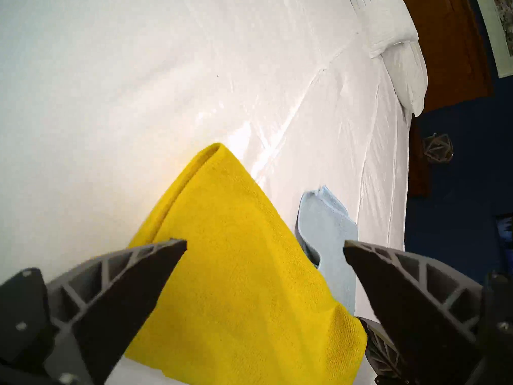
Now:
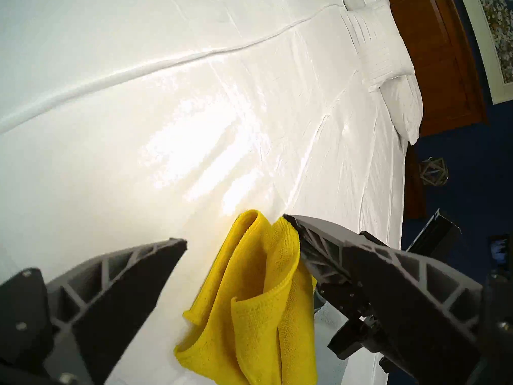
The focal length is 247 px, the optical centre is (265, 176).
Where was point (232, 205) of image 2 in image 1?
[189, 135]
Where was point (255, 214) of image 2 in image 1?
[217, 146]
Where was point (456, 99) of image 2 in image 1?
[461, 71]
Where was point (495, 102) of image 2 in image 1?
[501, 75]
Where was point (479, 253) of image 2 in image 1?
[485, 231]
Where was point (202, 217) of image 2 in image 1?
[141, 142]
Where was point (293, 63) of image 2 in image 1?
[281, 6]
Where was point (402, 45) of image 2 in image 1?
[404, 9]
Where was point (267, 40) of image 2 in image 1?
out of view
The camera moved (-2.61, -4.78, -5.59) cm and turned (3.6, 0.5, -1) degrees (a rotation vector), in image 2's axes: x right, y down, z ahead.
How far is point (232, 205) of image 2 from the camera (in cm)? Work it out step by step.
Match in image 1: (189, 135)
Lens distortion: small
Without the rotation = (189, 135) rotated by (-3.6, -0.5, 1) degrees = (188, 149)
Disparity in y = 149 − 205 = -56 px
Pixels from centre = 149 − 176 = -27 px
Depth = (focal length × move down − pixels from centre × move ahead) ÷ disparity = (247 × (-4.78) − (-27) × (-5.59)) ÷ (-56) = (-1180.66 − 150.93) ÷ (-56) = -1331.59 ÷ (-56) = 23.8 cm
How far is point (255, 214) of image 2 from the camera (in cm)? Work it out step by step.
Match in image 1: (217, 146)
Lens distortion: small
Without the rotation = (217, 146) rotated by (-3.6, -0.5, 1) degrees = (215, 161)
Disparity in y = 161 − 214 = -53 px
Pixels from centre = 161 − 176 = -15 px
Depth = (focal length × move down − pixels from centre × move ahead) ÷ disparity = (247 × (-4.78) − (-15) × (-5.59)) ÷ (-53) = (-1180.66 − 83.85) ÷ (-53) = -1264.51 ÷ (-53) = 23.9 cm
